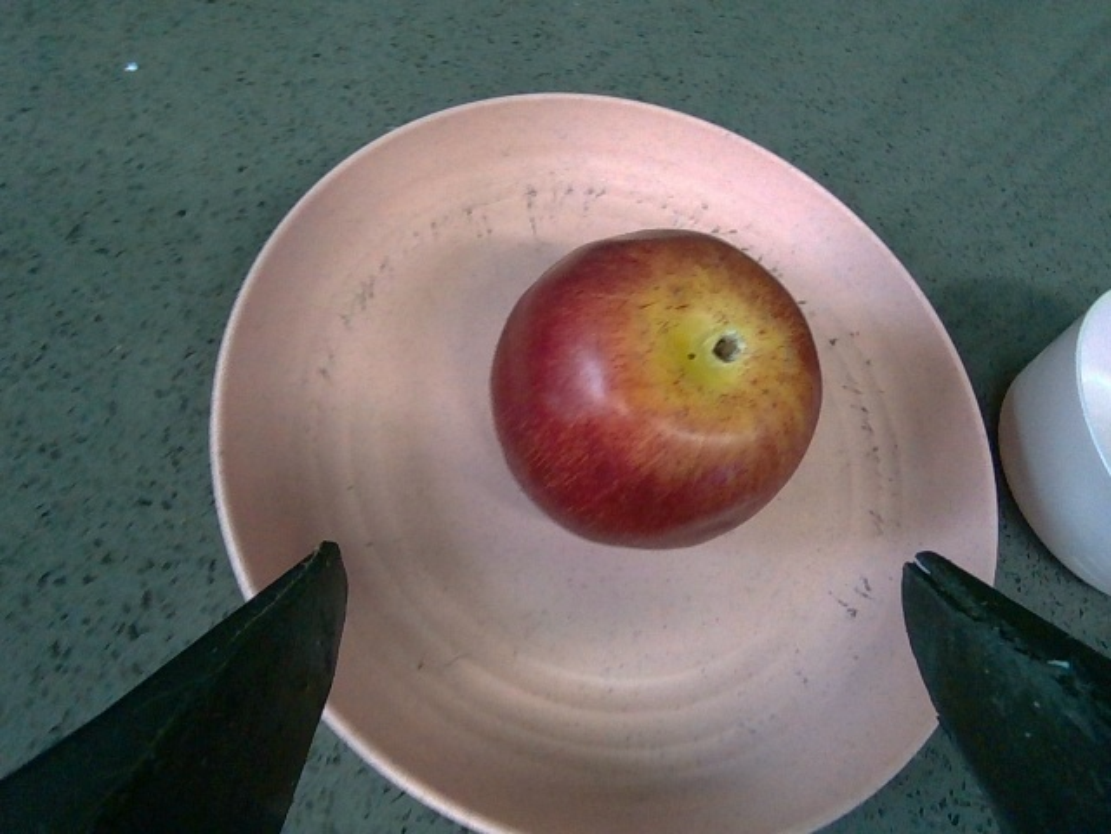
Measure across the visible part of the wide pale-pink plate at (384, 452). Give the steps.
Actual span ~ 21.5 cm
Edges: (212, 463), (990, 463)
Span in the image = 990 - 212 = 778 px
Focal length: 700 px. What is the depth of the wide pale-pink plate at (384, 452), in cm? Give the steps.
Distance from the camera = focal length * actual span / span in the image = 700 * 21.5 / 778 = 19.3 cm
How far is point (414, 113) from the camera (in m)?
0.248
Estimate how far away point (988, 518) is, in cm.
19.9
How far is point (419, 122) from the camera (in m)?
0.209
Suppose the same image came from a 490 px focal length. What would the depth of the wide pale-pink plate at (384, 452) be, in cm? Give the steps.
Distance from the camera = focal length * actual span / span in the image = 490 * 21.5 / 778 = 13.5 cm
